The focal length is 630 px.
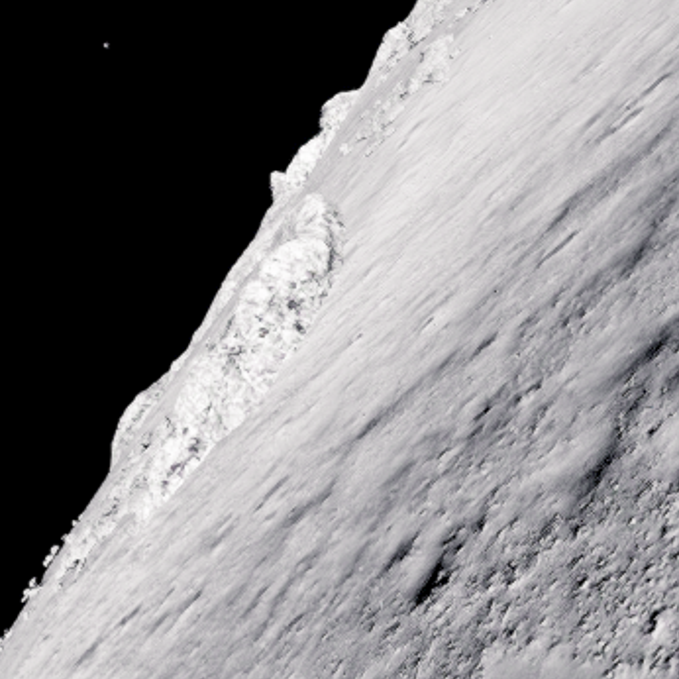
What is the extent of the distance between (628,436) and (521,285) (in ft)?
19.0

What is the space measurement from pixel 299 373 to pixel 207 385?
375 cm

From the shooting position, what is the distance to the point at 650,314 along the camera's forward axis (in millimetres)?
7018

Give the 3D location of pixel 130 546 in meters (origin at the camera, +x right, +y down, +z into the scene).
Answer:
(-6.85, 6.81, 21.53)

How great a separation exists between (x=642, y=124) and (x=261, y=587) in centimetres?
1161

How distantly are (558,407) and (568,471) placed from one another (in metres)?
1.21

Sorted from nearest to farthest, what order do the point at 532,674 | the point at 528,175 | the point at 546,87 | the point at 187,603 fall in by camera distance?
the point at 532,674, the point at 187,603, the point at 528,175, the point at 546,87

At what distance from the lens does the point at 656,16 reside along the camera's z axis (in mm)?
17117

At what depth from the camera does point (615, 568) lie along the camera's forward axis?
478cm

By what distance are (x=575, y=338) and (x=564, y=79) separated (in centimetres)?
1450

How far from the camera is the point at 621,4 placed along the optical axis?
2019cm

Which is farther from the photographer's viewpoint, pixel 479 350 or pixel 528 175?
pixel 528 175

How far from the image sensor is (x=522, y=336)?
31.5 ft

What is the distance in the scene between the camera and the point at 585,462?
6.06 meters

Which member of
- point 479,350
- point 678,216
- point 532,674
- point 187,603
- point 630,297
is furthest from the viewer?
point 187,603

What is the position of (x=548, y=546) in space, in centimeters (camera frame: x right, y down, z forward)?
(191, 187, 566)

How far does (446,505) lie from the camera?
306 inches

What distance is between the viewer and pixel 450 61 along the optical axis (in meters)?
30.8

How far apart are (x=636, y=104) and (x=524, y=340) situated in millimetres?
7680

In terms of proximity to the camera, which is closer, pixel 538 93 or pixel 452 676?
pixel 452 676

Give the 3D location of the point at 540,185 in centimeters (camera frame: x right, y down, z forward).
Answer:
(484, -370, 1462)

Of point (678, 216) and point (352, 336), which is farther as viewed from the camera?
point (352, 336)

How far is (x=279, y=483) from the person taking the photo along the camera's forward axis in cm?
1456
